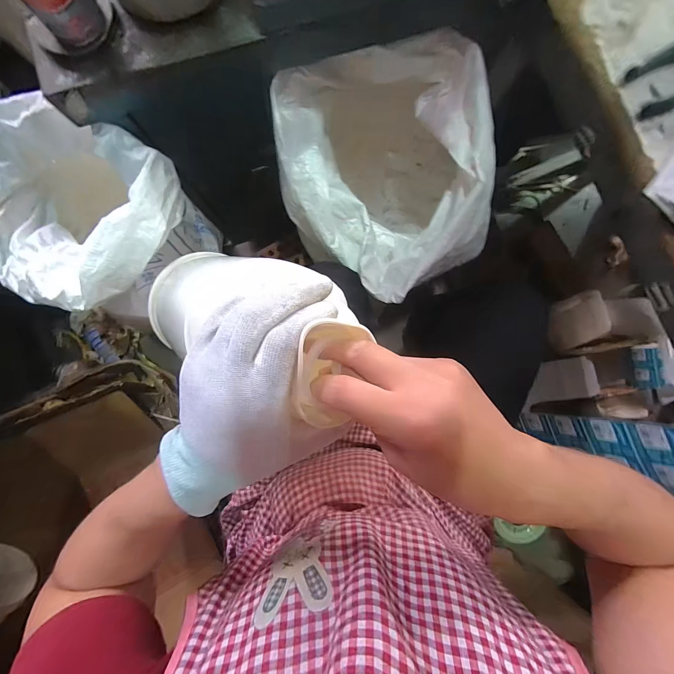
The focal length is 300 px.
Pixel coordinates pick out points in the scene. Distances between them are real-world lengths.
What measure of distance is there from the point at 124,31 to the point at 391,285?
0.47 meters

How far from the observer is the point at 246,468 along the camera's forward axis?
0.642 ft

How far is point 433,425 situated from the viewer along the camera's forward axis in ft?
0.48

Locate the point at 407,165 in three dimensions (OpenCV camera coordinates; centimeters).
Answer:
(14.2, -34.4, 60.7)

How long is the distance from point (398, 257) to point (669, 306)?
0.33 m

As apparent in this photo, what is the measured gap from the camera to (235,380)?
0.17 m

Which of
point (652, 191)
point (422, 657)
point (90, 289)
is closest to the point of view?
point (422, 657)

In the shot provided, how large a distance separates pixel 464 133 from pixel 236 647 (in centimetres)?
59.9

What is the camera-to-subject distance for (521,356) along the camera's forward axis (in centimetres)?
99.7

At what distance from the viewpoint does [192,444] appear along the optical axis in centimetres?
19.5

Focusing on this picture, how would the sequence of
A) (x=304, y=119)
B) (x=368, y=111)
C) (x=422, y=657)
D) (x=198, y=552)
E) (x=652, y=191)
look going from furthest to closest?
(x=198, y=552) → (x=368, y=111) → (x=304, y=119) → (x=652, y=191) → (x=422, y=657)

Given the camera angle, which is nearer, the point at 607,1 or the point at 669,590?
the point at 669,590

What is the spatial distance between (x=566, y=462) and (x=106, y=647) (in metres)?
0.34

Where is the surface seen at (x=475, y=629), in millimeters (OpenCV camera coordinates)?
(90, 190, 197)

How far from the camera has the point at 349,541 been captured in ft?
0.83

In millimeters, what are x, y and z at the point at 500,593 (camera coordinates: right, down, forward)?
(145, 227, 268)

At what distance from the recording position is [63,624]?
0.745 feet

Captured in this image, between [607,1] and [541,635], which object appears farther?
[607,1]

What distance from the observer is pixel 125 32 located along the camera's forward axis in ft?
1.18

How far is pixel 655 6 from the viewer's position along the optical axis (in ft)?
1.00

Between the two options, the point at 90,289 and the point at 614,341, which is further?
the point at 614,341

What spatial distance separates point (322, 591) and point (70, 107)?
22.96 inches

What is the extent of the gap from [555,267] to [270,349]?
3.503ft
